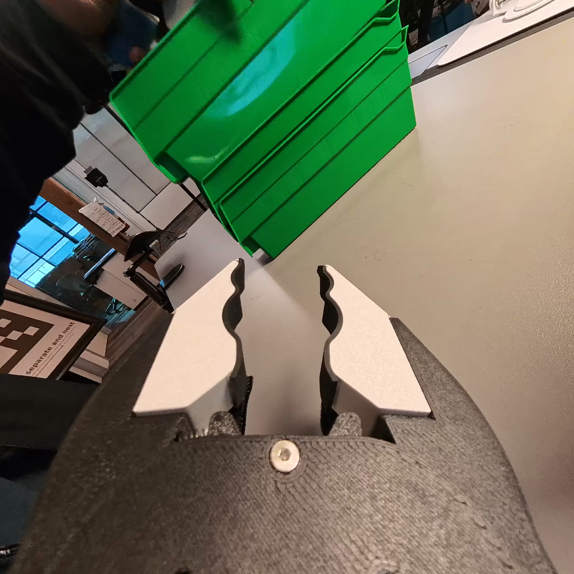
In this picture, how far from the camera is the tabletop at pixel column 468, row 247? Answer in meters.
0.177
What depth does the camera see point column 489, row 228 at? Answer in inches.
7.0
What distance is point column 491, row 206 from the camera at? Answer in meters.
0.188
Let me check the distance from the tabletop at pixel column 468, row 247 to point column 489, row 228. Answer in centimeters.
2.0
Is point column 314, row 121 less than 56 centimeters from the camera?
Yes
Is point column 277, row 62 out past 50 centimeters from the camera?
No
